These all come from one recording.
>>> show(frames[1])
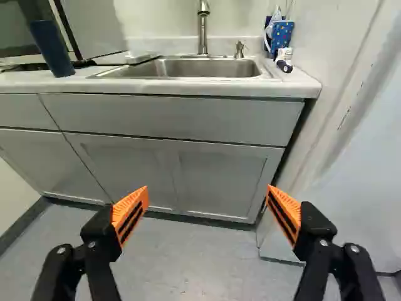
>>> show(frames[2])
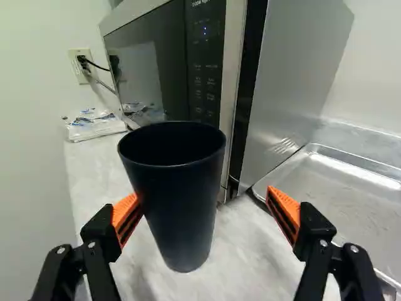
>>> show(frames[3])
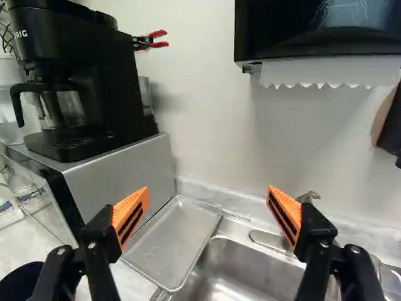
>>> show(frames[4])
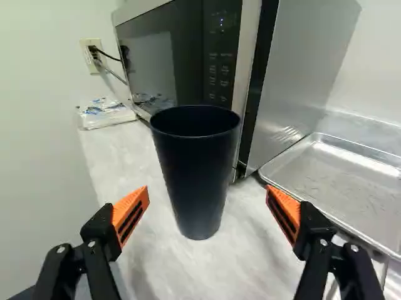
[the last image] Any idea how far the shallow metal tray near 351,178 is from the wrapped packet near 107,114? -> 73.3 cm
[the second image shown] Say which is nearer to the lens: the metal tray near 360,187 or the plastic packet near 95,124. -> The metal tray
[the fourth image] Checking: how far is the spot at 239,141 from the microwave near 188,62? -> 15.0 cm
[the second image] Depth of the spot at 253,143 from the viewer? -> 21.5 cm
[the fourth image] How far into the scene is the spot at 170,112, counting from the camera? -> 17.3 cm
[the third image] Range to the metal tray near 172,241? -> 50.5 cm
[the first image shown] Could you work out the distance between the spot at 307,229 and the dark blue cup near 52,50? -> 81.3 cm
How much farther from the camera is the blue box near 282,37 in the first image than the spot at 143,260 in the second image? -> 45.9 cm
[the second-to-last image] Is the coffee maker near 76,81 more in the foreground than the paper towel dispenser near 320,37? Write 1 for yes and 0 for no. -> 0
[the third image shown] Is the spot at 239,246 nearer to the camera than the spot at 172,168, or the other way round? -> The spot at 239,246
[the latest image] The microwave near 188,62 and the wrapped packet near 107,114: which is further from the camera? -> The wrapped packet
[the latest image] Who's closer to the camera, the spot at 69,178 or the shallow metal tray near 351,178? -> The shallow metal tray near 351,178
